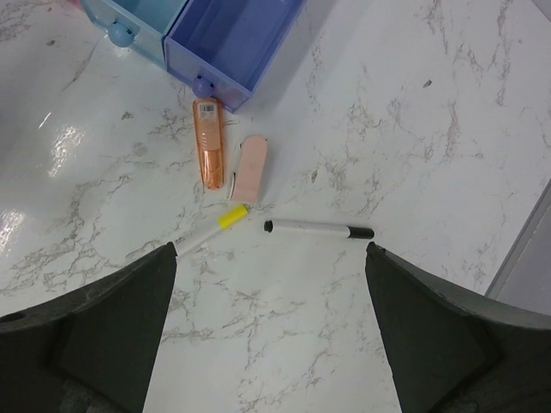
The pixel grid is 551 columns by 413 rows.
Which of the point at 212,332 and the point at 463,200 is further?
the point at 463,200

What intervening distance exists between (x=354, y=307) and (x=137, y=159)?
0.909 ft

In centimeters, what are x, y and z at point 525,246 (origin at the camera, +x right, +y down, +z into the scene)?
(34.0, 5.3, 45.0)

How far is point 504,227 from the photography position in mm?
426

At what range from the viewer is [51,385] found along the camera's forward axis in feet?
0.22

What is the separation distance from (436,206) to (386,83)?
0.15 m

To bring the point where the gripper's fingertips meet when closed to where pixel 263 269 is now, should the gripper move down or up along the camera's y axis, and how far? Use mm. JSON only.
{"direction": "down", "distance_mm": 44}

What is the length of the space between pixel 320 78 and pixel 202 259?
0.22m

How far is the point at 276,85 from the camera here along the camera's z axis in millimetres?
341

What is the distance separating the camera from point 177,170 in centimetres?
32.2

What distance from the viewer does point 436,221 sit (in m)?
0.40

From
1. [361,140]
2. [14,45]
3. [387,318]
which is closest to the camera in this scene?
[387,318]

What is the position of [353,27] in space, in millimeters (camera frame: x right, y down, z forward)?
(85, -192, 358)

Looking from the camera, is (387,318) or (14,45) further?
(14,45)

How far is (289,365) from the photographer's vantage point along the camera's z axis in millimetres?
364

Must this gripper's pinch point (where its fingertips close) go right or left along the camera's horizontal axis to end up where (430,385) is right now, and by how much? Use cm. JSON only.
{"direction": "right", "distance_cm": 4.4}

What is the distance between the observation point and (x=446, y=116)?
15.48 inches

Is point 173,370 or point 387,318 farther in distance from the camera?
point 173,370

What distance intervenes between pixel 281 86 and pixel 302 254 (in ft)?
0.58

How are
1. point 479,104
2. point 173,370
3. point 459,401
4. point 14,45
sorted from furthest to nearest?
point 479,104, point 173,370, point 14,45, point 459,401

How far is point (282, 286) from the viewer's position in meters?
0.36

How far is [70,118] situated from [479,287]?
493 mm

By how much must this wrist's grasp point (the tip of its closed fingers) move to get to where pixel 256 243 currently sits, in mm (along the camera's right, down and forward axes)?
(-16, 16, 197)

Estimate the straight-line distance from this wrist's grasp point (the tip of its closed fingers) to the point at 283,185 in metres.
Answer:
0.20

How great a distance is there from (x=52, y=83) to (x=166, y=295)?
0.849 feet

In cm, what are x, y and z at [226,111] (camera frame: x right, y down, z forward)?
(-4.6, -9.4, 33.0)

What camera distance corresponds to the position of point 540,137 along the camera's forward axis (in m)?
0.43
